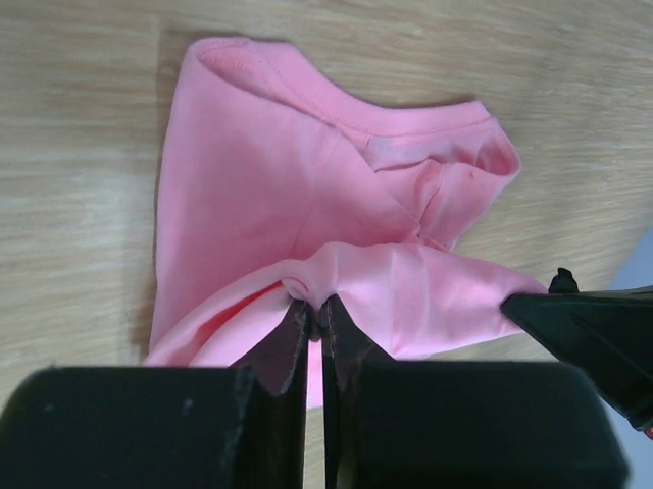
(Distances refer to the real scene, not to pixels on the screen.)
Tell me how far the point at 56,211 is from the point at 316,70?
13.2cm

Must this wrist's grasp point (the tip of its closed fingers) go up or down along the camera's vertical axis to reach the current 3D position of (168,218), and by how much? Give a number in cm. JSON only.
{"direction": "up", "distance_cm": 3.2}

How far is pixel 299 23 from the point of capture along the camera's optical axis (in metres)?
0.177

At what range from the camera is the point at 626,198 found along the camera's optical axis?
1.456ft

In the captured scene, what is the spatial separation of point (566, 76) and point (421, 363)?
12.84 inches

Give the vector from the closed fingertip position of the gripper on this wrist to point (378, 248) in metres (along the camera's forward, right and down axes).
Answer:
(0.057, 0.029, -0.018)

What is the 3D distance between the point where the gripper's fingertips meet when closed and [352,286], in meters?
0.020

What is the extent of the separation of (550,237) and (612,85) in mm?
149

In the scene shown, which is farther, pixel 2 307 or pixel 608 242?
pixel 608 242

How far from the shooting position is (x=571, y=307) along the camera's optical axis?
22.3cm

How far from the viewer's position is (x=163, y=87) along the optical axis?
0.165 meters

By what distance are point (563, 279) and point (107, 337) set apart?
26.4cm

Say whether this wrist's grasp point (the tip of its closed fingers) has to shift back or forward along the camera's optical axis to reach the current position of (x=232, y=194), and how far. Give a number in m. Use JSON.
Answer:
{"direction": "forward", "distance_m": 0.053}

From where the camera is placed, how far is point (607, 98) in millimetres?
322

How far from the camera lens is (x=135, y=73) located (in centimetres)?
15.8

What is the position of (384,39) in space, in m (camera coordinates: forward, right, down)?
(0.201, 0.029, -0.105)

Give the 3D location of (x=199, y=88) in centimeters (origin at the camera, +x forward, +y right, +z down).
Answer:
(16.8, -5.4, -6.7)

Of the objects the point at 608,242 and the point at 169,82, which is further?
the point at 608,242

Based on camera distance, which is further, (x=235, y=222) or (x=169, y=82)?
(x=235, y=222)

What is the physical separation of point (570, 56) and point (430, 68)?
4.96 inches

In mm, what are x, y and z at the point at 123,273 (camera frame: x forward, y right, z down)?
(201, -103, 14)

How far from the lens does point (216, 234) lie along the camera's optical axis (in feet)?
0.687

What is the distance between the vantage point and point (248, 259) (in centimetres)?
22.5

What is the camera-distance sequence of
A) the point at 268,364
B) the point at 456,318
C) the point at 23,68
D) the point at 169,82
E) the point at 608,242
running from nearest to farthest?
the point at 268,364 → the point at 23,68 → the point at 169,82 → the point at 456,318 → the point at 608,242

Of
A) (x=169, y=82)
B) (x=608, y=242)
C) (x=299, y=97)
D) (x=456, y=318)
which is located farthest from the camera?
(x=608, y=242)

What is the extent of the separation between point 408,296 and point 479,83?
144mm

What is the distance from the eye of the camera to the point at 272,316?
15.8 centimetres
